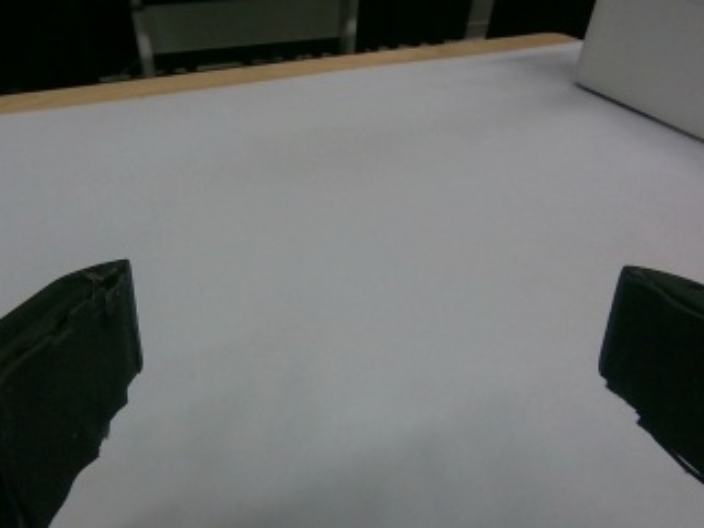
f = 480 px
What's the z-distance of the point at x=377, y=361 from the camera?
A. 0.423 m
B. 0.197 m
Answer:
B
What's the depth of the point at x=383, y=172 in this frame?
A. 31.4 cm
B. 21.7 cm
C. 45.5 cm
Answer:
A
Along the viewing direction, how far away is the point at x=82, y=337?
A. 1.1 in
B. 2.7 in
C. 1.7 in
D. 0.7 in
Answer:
B
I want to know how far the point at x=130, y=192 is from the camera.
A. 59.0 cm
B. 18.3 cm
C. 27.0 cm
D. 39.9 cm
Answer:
C
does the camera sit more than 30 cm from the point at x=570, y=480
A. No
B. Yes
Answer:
A
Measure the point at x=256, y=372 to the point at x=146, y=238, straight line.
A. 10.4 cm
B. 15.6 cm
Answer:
A
